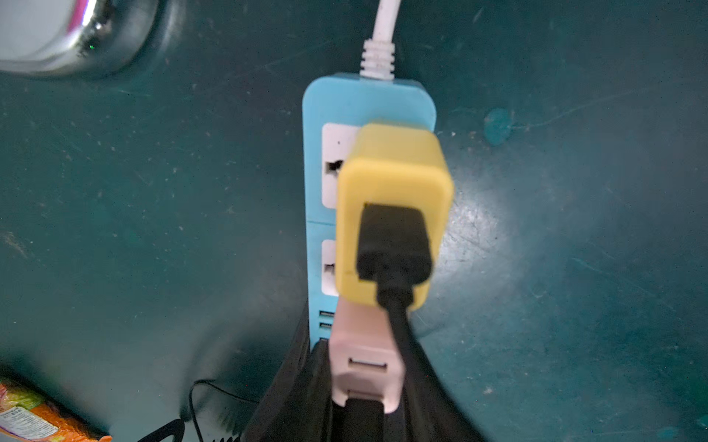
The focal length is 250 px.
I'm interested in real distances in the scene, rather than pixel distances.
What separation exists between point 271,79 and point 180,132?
2.56 inches

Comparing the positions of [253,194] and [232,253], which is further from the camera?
[232,253]

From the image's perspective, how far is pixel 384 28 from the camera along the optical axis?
0.276 ft

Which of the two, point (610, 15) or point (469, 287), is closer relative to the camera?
point (610, 15)

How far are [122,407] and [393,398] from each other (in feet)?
1.384

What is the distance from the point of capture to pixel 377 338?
0.259 ft

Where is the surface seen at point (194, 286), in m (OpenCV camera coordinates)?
(-0.129, 0.052, 0.196)

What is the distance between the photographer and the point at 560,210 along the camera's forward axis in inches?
5.21

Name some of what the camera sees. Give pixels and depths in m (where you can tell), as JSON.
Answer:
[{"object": "white cord", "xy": [379, 34]}, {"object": "yellow plug block", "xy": [390, 168], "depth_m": 0.062}]

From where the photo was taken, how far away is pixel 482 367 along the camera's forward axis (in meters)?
0.195

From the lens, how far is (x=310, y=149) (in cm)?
8.9

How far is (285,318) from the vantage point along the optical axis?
0.652 ft

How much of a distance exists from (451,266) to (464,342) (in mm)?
69

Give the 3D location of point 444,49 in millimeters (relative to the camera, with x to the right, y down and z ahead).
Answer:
(37, -68, 108)

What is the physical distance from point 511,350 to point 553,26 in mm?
187

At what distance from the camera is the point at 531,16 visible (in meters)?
0.099

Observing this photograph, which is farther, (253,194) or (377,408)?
(253,194)

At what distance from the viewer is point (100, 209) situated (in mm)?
173
